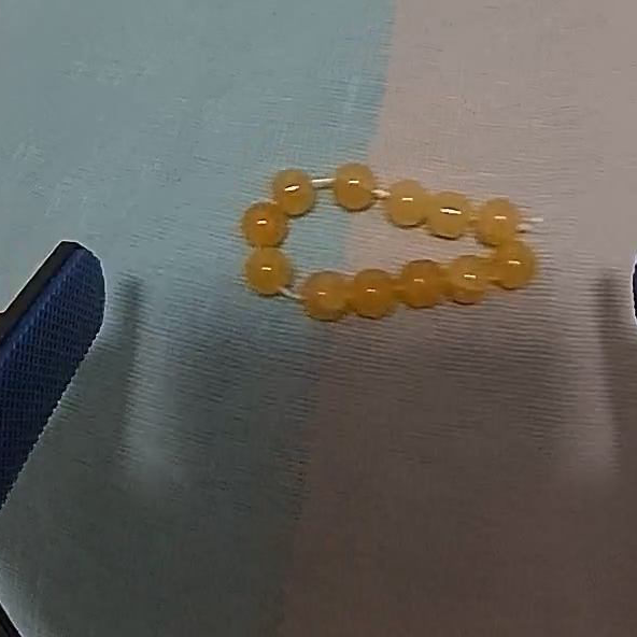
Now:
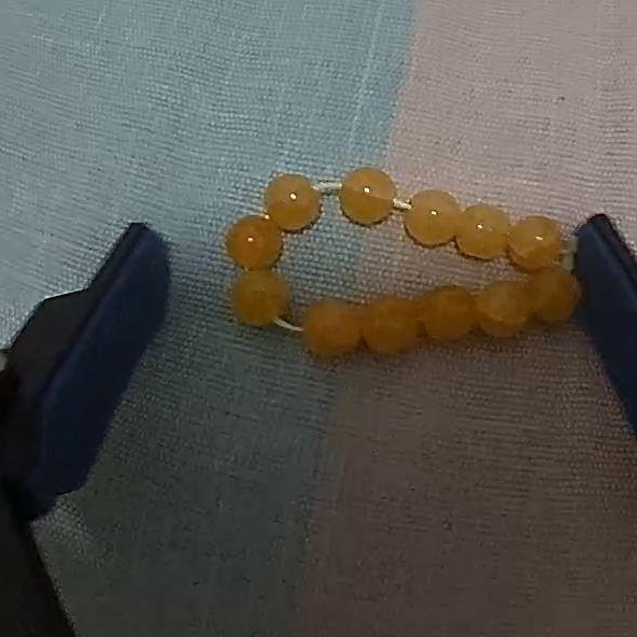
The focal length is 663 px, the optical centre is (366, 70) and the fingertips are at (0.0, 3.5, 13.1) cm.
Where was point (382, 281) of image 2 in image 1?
[368, 256]
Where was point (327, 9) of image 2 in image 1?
[318, 33]
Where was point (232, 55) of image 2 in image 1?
[238, 73]
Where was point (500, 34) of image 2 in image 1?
[468, 49]
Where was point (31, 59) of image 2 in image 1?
[63, 82]
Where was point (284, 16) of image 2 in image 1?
[282, 40]
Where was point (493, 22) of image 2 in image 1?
[461, 39]
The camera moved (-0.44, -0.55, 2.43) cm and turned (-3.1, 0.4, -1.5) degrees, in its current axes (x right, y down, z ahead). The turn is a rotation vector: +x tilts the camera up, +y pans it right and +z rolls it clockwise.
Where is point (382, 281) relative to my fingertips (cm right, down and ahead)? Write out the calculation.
Match in image 1: (368, 256)
Lens distortion: small
Corrected for the turn = (368, 256) rotated by (3.1, -0.4, 1.5) degrees = (359, 218)
Disparity in y = 218 - 281 = -63 px
Pixels from centre = 218 - 70 = 148 px
Depth = (focal length * move down - pixels from centre * move ahead) / disparity = (663 * (-0.55) - 148 * 2.43) / (-63) = (-364.65 - 359.64) / (-63) = -724.29 / (-63) = 11.5 cm
Right of the camera = (x - centre x) * depth / focal length = (382 - 366) * 11.5 / 663 = 0.3 cm
Down from the camera = (y - centre y) * depth / focal length = (281 - 70) * 11.5 / 663 = 3.7 cm
From the fingertips = (right, down, depth) - fingertips = (0.3, 3.7, 11.5) - (0.0, 3.5, 13.1) = (0.3, 0.2, -1.6) cm
If I closed now, would that point be between the fingertips? yes
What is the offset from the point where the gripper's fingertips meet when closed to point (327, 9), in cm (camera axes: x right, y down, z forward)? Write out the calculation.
Match in image 1: (318, 33)
Lens distortion: small
Corrected for the turn = (318, 33) rotated by (3.1, -0.4, 1.5) degrees = (315, -4)
Disparity in y = -4 - 9 = -13 px
Pixels from centre = -4 - 70 = -74 px
Depth = (focal length * move down - pixels from centre * move ahead) / disparity = (663 * (-0.55) - (-74) * 2.43) / (-13) = (-364.65 - (-179.82)) / (-13) = -184.83 / (-13) = 14.2 cm
Right of the camera = (x - centre x) * depth / focal length = (327 - 366) * 14.2 / 663 = -0.8 cm
Down from the camera = (y - centre y) * depth / focal length = (9 - 70) * 14.2 / 663 = -1.3 cm
From the fingertips = (right, down, depth) - fingertips = (-0.8, -1.3, 14.2) - (0.0, 3.5, 13.1) = (-0.8, -4.8, 1.1) cm
If I closed now, would that point be between the fingertips? no
